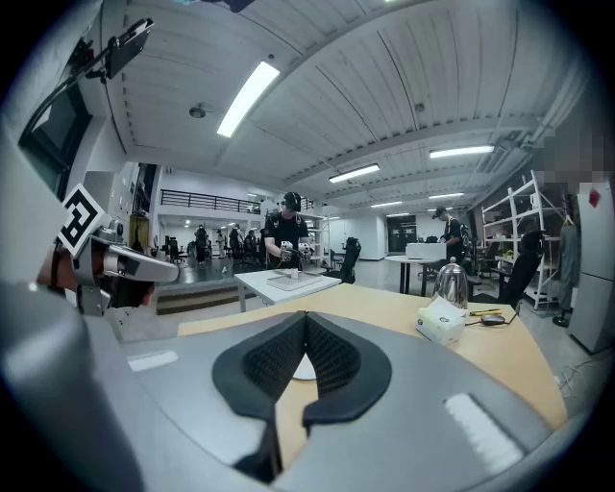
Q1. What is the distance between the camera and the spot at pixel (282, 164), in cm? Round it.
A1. 314 centimeters.

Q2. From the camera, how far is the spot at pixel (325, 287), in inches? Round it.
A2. 38 inches.

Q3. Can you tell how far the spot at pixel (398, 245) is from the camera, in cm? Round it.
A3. 519 centimeters.

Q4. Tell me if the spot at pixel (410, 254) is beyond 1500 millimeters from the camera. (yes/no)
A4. Yes.

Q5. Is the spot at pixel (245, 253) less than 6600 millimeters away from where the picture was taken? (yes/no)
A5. Yes.

